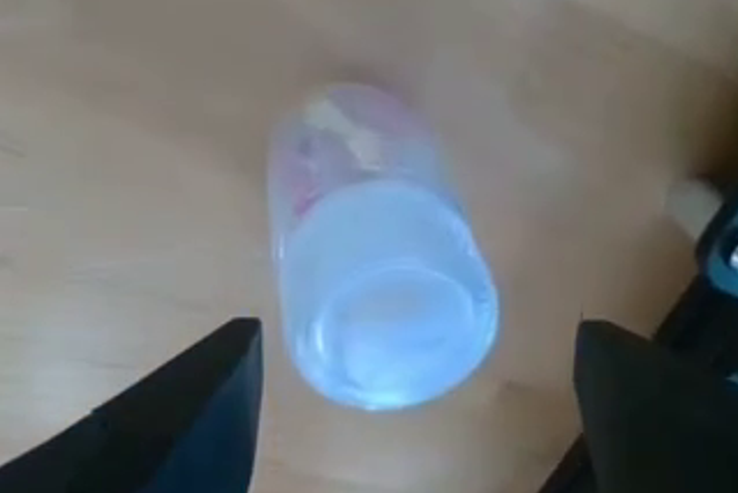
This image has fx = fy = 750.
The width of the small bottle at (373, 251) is 3.2 centimeters.
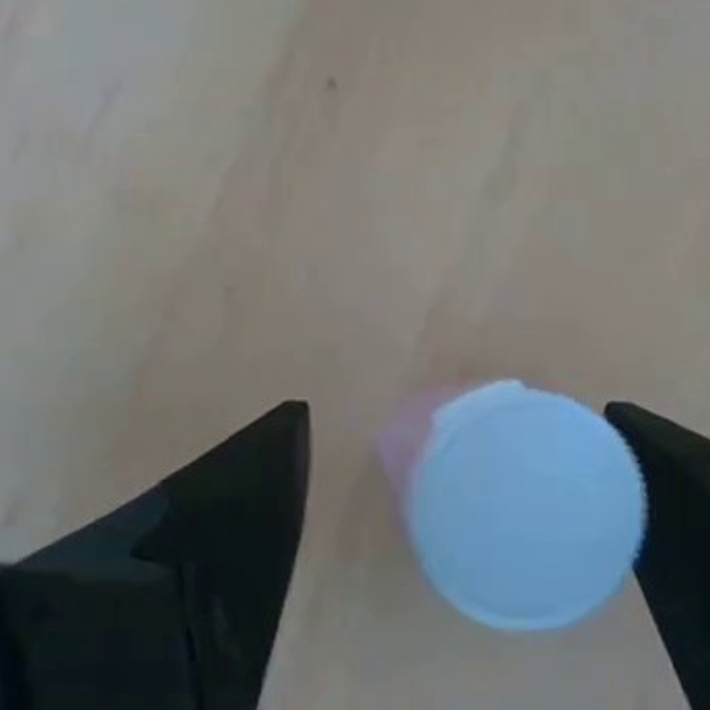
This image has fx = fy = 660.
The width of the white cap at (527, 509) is 2.6 centimeters.
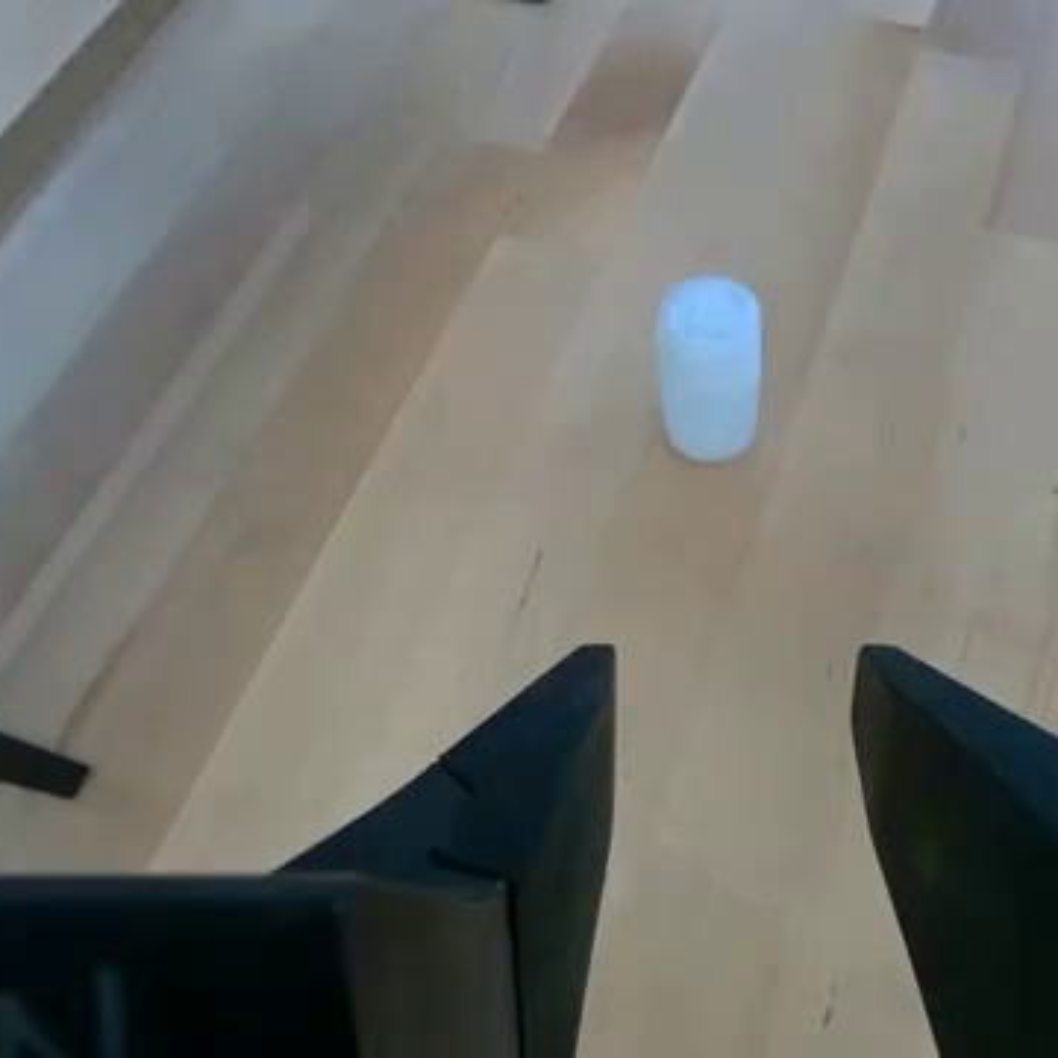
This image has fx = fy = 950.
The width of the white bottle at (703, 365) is 3.3 centimeters.
